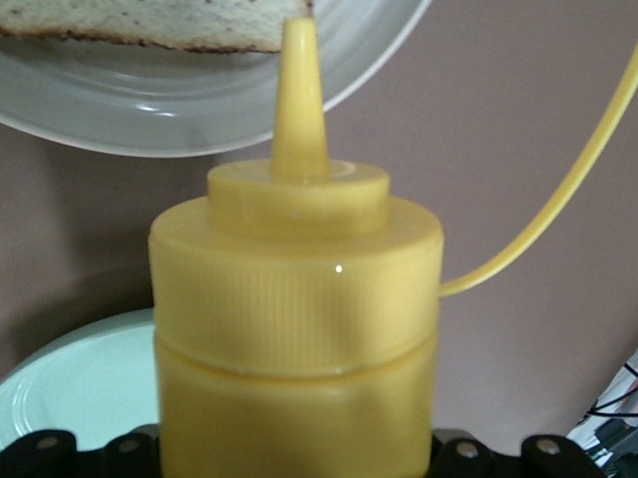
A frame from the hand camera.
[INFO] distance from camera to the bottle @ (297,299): 7.4 cm
